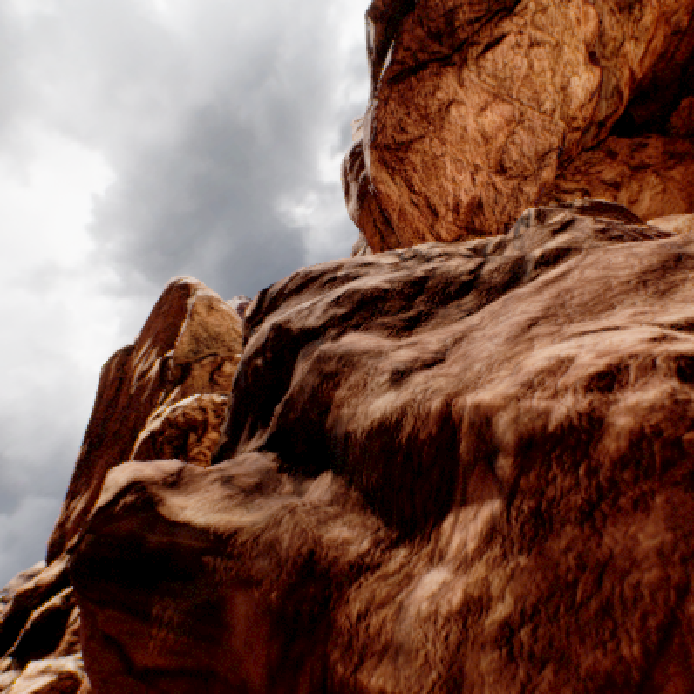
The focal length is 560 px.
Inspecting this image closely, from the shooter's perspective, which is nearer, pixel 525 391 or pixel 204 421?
pixel 525 391

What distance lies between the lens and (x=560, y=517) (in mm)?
4373

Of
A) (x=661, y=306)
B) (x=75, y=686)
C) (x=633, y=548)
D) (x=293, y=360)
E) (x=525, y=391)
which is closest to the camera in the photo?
(x=633, y=548)

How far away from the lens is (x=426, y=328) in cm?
952

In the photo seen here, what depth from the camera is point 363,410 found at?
7.19 meters

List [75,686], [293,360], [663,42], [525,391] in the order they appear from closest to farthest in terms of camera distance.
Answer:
[525,391] < [293,360] < [75,686] < [663,42]

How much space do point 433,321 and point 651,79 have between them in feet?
92.7

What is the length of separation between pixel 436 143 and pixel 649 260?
23499mm

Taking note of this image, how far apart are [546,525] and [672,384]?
151cm

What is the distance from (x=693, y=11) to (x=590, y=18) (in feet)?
27.5

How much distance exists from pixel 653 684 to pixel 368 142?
31292 millimetres

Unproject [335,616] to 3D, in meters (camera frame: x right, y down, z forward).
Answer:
(-0.09, 2.65, 5.67)

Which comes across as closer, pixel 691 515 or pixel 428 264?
pixel 691 515

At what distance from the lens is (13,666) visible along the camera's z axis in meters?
18.2

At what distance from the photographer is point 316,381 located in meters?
8.49

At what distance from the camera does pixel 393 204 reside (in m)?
30.9

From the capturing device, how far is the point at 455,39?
2764 cm

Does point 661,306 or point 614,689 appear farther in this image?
point 661,306

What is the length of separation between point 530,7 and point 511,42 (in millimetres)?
1619

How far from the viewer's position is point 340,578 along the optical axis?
5.91m

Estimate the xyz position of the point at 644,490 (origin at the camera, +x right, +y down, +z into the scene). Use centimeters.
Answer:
(218, 104, 394)

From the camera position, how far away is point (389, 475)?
6297 mm

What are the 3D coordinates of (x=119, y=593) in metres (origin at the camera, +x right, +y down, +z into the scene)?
(-2.94, 3.21, 7.75)
